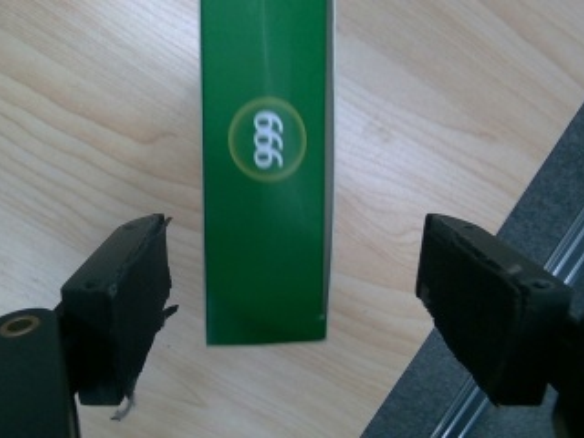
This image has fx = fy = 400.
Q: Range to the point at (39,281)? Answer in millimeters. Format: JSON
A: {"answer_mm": 213}
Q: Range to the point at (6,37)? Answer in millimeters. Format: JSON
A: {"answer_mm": 191}
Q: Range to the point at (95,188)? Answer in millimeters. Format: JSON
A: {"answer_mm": 210}
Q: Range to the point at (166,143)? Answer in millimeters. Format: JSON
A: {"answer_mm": 213}
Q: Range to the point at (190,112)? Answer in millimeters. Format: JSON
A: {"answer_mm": 212}
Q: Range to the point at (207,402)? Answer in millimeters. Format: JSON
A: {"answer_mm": 240}
